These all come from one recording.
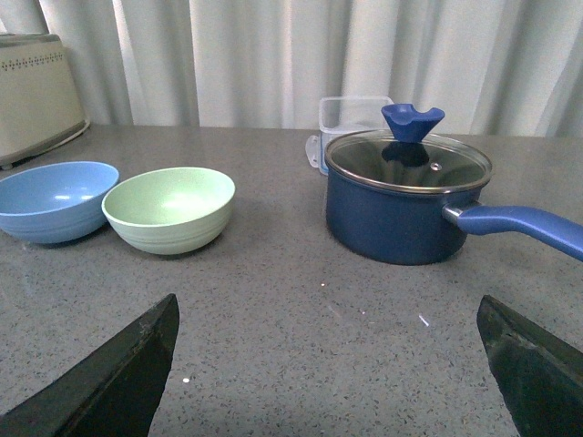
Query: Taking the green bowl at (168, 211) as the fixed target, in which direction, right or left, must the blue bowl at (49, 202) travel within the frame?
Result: right
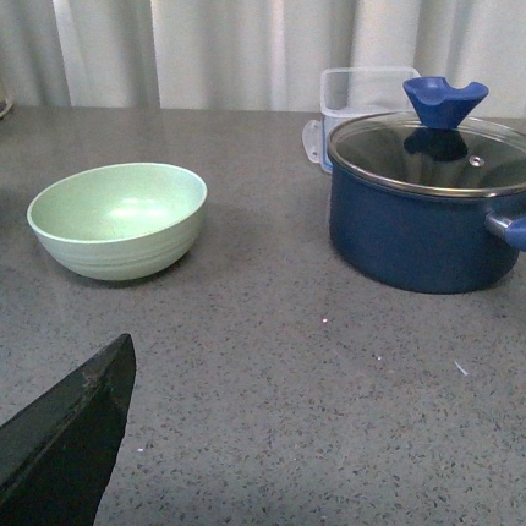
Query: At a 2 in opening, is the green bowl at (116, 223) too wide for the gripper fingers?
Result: yes
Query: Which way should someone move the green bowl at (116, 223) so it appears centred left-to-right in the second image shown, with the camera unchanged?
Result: right
